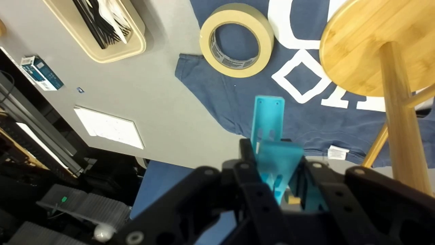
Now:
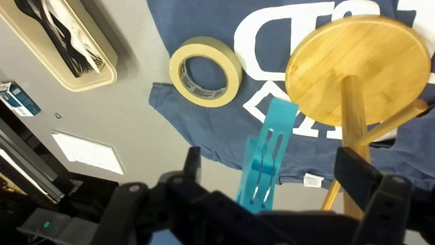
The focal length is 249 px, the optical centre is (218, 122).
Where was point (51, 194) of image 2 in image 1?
[71, 168]
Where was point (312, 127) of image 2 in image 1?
[342, 98]
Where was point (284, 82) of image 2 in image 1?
[318, 50]
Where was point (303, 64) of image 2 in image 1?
[342, 29]
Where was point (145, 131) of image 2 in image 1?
[168, 104]
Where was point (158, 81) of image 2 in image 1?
[185, 52]
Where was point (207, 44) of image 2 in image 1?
[241, 10]
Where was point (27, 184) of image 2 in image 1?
[49, 158]
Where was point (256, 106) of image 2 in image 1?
[285, 76]
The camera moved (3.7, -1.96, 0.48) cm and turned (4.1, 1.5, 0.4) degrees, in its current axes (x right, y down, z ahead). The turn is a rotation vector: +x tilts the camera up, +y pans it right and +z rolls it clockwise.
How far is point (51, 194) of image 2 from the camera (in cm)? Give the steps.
In image 1: (71, 168)
Lens distortion: small
Corrected for the turn = (71, 168) rotated by (-4.1, -1.5, -0.4) degrees = (60, 189)
Parallax in x = 60 - 51 = 9 px, too small to triangulate
Depth by eye ≈ 109.9 cm
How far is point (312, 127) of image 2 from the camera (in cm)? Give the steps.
In image 1: (342, 98)
Lens distortion: small
Corrected for the turn = (342, 98) rotated by (-4.1, -1.5, -0.4) degrees = (333, 115)
Parallax in x = 333 - 312 = 21 px
Pixels from centre = 333 - 218 = 115 px
Depth = (focal length · move right - pixels from centre · move ahead) / parallax = (249 · 3.7 - 115 · 0.48) / 21 = (921.3 - 55.2) / 21 = 866.1 / 21 = 41.2 cm
